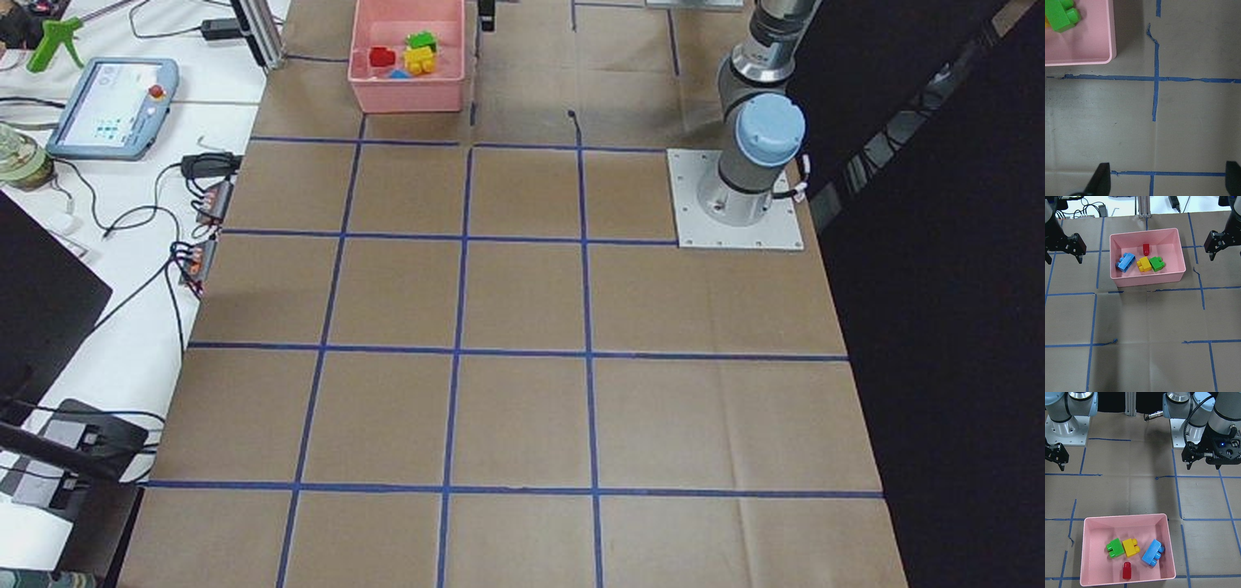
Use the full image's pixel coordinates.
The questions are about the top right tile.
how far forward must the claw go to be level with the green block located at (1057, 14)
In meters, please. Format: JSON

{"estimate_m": 0.238}

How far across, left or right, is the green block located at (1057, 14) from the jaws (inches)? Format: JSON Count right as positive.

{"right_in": -7.9}

